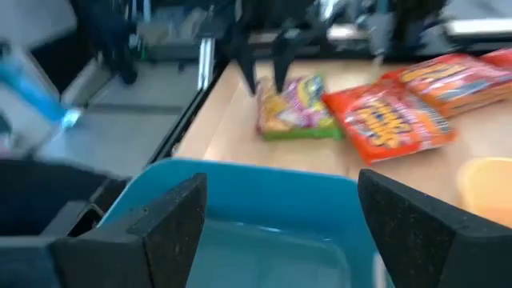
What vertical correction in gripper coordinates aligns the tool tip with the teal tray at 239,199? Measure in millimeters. down by 79 mm
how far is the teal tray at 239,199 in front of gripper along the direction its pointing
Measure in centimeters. 11.5 cm
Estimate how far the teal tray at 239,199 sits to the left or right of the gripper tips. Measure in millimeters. left by 25 mm
